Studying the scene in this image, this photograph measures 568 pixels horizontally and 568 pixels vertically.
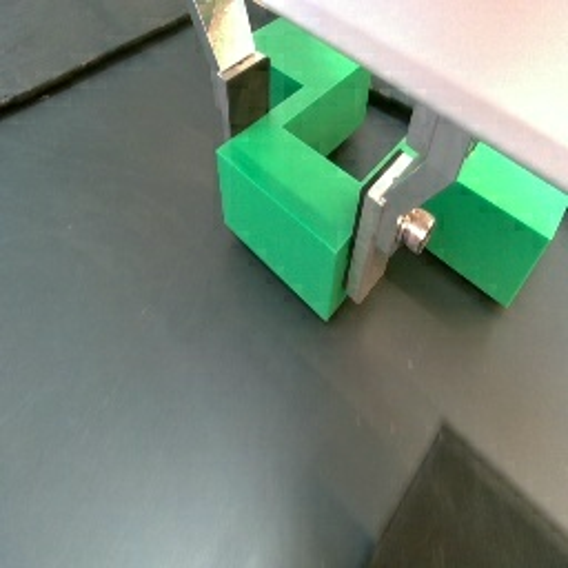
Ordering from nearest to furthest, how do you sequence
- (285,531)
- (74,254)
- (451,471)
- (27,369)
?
(451,471) → (285,531) → (27,369) → (74,254)

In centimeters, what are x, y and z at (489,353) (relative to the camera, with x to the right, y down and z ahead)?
(8.3, 2.0, 13.5)

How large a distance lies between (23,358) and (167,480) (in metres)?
0.071

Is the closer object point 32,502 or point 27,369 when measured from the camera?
point 32,502

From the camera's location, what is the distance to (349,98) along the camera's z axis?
195mm

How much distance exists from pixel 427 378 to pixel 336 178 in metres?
0.069

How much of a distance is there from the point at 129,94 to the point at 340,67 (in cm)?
14.1

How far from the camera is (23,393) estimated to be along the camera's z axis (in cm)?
12.6

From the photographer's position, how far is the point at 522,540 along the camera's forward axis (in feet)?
0.236

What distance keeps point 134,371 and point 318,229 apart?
0.080 metres

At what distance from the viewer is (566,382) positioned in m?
0.129

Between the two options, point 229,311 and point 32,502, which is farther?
point 229,311

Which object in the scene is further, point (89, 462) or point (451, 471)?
point (89, 462)

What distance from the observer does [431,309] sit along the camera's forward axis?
0.145 meters

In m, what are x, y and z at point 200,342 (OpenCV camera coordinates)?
(-0.030, 0.017, 0.137)

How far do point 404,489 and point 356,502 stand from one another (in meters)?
0.016

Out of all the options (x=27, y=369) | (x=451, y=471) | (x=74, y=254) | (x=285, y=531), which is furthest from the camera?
(x=74, y=254)

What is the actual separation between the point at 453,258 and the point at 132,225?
15.0 cm

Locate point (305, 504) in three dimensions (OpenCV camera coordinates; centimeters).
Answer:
(0.9, 5.1, 10.8)

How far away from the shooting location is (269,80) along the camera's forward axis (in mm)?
157

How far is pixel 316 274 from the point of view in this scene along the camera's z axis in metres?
0.136

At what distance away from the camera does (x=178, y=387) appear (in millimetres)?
127

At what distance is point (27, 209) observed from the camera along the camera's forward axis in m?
0.175
